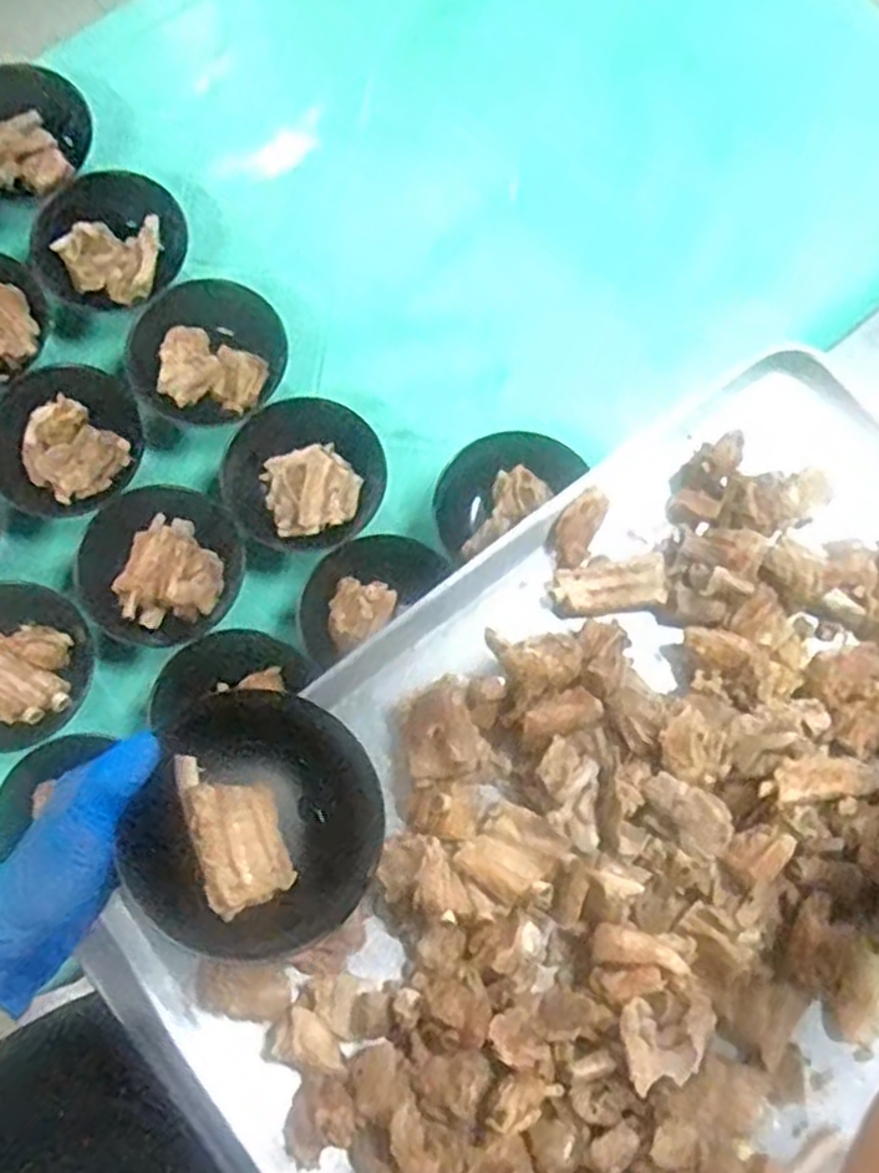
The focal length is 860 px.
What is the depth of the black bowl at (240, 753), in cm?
47.9
